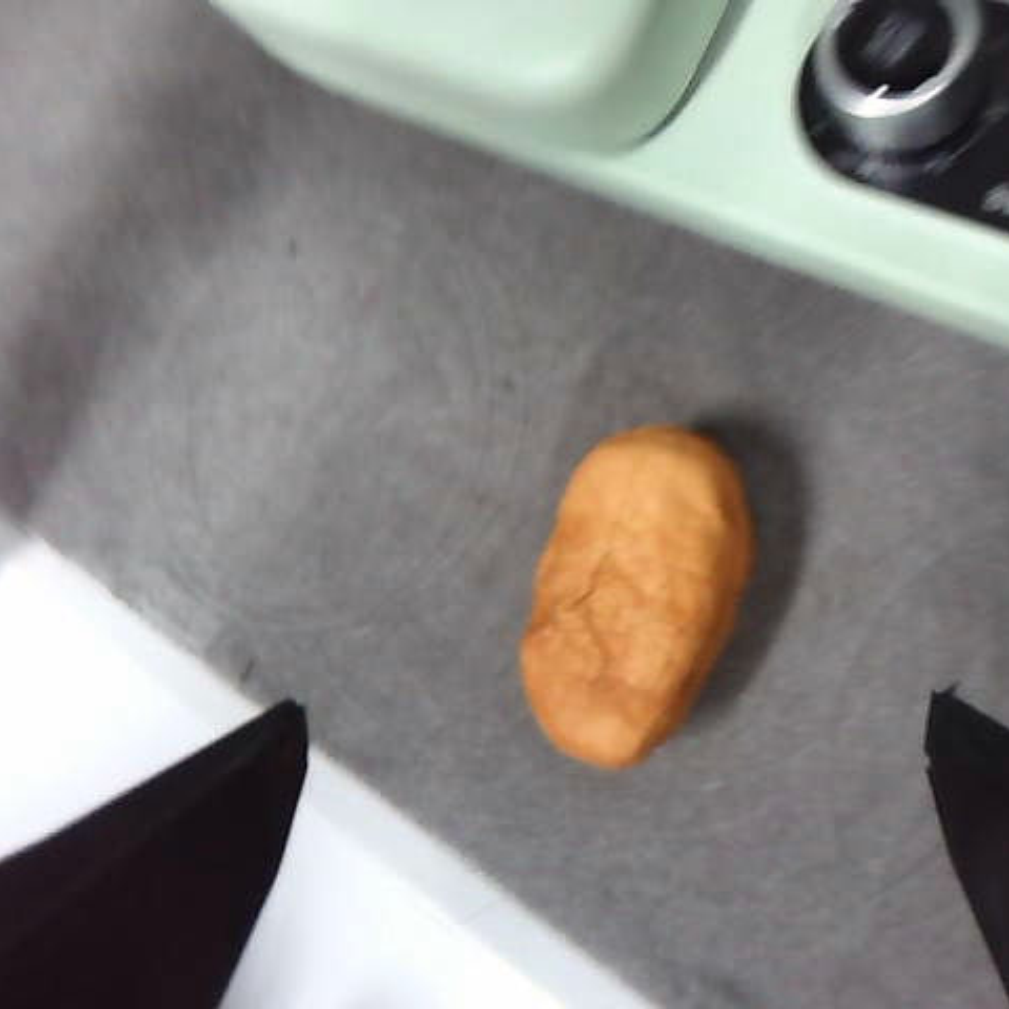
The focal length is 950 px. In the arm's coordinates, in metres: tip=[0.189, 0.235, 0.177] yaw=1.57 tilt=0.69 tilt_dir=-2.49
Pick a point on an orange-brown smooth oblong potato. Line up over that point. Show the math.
Orange-brown smooth oblong potato: pixel (648, 558)
Where the gripper would land: (868, 691)
Gap right in the picture ≈ -0.044 m
Gap up in the picture ≈ 0.033 m
Picture right, in the arm's axes = (cos(yaw), sin(yaw)) = (cos(1.57), sin(1.57)) = (0.001, 1.000)
Picture up, in the arm's axes = (-sin(yaw), cos(yaw)) = (-1.000, 0.001)
Move = gap right * picture right + gap up * picture up = -0.044 * (0.001, 1.000) + 0.033 * (-1.000, 0.001) = (-0.033, -0.044) m
Target = tip + move = (0.189, 0.235) + (-0.033, -0.044) = (0.156, 0.191) m
Distance to move = sqrt((-0.033)^2 + (-0.044)^2) = 0.055 m
Lined up to begin with (within 0.02 m)? 0.055 >= 0.02, so no
